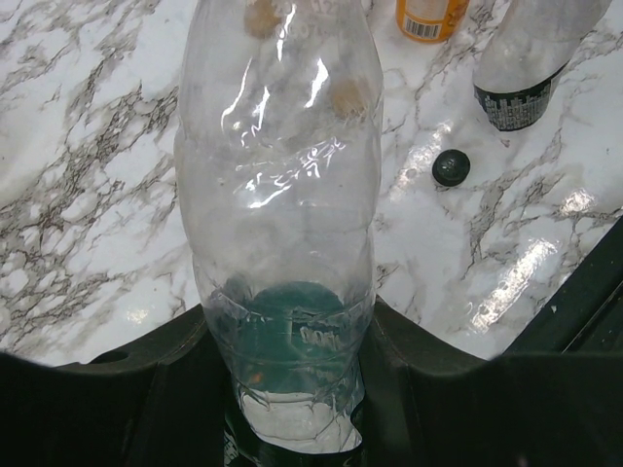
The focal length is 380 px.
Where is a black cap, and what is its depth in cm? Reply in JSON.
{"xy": [453, 165], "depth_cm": 31.8}
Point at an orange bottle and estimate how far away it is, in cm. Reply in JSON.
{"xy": [429, 21], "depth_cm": 32.8}
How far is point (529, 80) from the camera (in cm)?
25.6
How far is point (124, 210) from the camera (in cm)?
35.9
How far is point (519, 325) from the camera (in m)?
0.300
